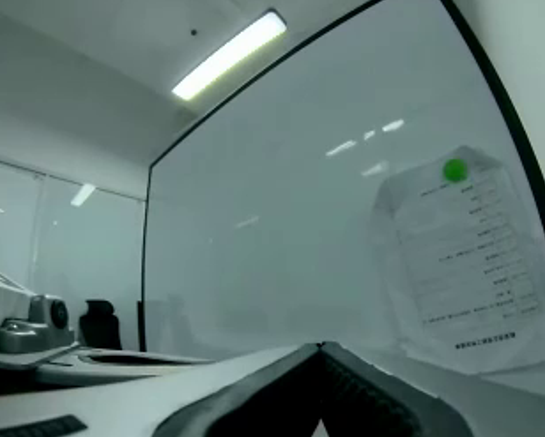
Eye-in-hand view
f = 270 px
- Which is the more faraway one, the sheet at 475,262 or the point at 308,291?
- the point at 308,291
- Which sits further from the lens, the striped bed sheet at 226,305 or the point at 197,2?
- I can't tell, because I don't see any striped bed sheet.
